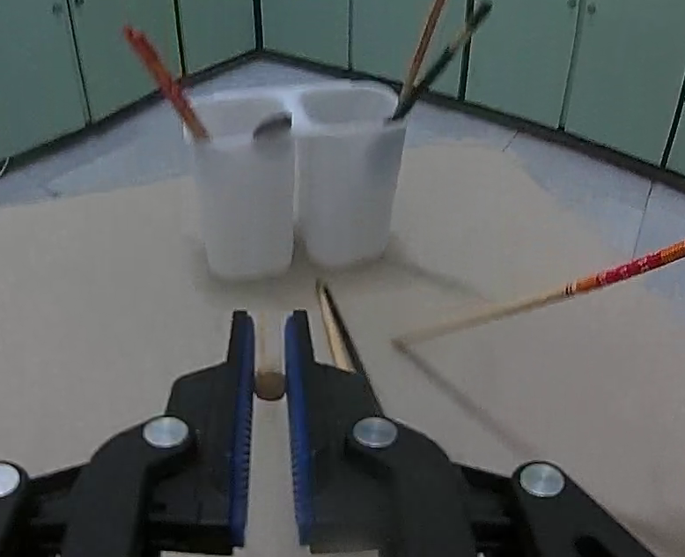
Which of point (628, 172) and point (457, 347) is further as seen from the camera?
point (628, 172)

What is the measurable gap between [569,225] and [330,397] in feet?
1.397

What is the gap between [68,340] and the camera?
1.123 ft

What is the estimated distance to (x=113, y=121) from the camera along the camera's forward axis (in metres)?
1.700

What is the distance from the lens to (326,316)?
37.3cm

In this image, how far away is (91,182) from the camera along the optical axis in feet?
4.614

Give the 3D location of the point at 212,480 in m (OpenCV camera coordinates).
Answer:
(-0.019, 0.031, 0.076)

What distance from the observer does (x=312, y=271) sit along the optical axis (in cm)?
41.0

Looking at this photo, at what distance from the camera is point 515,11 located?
145.9cm

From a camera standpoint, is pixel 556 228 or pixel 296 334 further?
pixel 556 228

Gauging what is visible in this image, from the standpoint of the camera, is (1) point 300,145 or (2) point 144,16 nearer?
(1) point 300,145

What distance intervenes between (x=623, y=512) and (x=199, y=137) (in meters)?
0.337

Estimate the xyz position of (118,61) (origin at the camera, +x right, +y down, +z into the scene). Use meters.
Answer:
(-0.733, -0.708, 1.572)

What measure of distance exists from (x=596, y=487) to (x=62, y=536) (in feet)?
0.960

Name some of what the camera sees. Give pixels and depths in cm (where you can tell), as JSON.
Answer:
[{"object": "beige table", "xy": [90, 291], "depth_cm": 38.0}, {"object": "plain wooden chopstick", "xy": [268, 385]}]

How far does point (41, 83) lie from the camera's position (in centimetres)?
137.3

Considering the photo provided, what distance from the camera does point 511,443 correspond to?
30.0 centimetres

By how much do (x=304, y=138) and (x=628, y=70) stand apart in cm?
143.5
